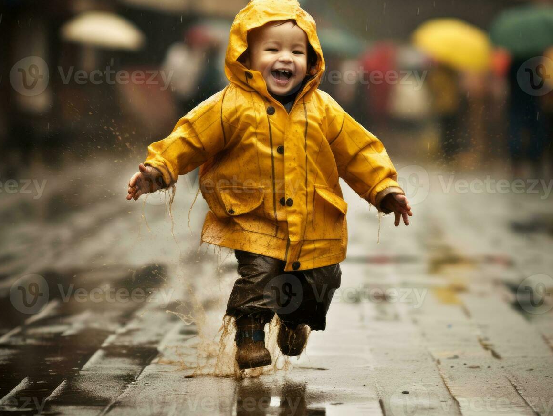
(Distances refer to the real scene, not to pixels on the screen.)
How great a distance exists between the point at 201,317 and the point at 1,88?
14.7 metres

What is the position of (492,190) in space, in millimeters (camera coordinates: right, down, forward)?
(3774, -309, 16564)

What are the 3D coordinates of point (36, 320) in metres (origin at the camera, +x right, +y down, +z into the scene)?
(-1.46, 0.69, 5.77)

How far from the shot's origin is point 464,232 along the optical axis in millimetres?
10661

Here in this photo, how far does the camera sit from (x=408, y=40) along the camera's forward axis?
103 ft

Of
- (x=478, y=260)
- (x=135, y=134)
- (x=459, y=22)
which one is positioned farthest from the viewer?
(x=459, y=22)

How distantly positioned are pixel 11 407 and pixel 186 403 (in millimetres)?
709

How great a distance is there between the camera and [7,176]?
15.7 m

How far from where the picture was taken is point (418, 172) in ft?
62.4

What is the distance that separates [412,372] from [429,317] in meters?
1.51

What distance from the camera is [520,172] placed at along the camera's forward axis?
18.0 meters

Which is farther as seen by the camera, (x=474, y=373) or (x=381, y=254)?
(x=381, y=254)

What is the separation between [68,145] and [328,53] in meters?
6.52

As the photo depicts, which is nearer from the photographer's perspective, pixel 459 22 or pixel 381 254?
pixel 381 254

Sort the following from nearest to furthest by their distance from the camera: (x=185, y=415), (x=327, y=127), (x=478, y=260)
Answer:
(x=185, y=415)
(x=327, y=127)
(x=478, y=260)

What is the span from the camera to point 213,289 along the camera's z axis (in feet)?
21.6

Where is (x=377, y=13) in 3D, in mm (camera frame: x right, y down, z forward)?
(3510, -6803, 32948)

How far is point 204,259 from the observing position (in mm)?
8019

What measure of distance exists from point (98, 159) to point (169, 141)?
1849 cm

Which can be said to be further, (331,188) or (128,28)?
(128,28)

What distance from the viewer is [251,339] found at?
420cm

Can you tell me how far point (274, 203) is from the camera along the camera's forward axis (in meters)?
4.27

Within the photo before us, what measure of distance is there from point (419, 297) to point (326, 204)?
2509 mm
